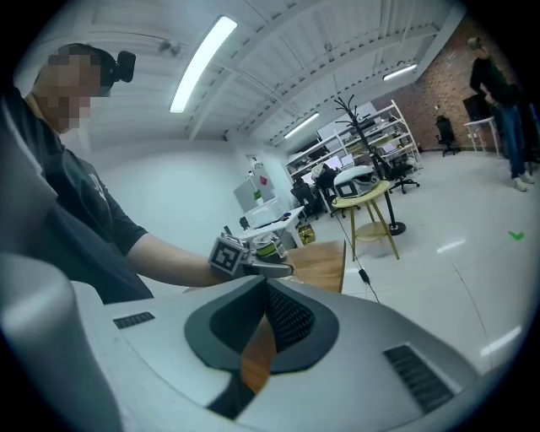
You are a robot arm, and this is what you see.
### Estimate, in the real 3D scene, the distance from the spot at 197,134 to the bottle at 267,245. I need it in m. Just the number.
2.74

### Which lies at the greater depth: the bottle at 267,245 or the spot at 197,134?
spot at 197,134

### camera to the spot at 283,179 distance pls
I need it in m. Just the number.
3.84

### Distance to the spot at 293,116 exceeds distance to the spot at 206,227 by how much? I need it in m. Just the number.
1.27

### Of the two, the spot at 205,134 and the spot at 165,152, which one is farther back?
spot at 205,134

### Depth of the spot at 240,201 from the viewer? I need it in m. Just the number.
2.28

